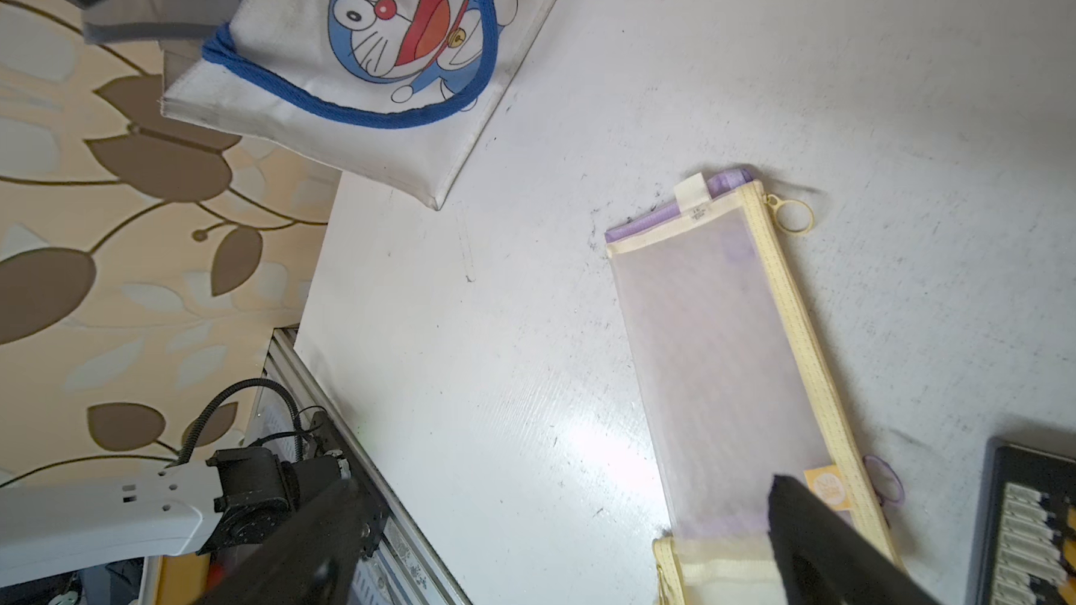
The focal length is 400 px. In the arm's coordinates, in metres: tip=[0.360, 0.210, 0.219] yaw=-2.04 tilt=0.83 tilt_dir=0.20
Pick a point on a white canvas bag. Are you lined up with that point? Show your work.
White canvas bag: at (269, 70)
Spot straight below the gripper: (738, 400)
Error right in the image: about -0.250 m
Error up in the image: about 0.206 m
Image right, in the arm's axes = (cos(yaw), sin(yaw)) = (cos(-2.04), sin(-2.04)) = (-0.452, -0.892)
Image up, in the arm's axes = (-sin(yaw), cos(yaw)) = (0.892, -0.452)
Move = error right * image right + error up * image up = -0.250 * (-0.452, -0.892) + 0.206 * (0.892, -0.452) = (0.297, 0.130) m
Goal = tip + move = (0.360, 0.210) + (0.297, 0.130) = (0.657, 0.340) m
Length of the move = sqrt(0.297^2 + 0.130^2) = 0.324 m
Lined up (within 0.02 m)? 0.324 >= 0.02, so no
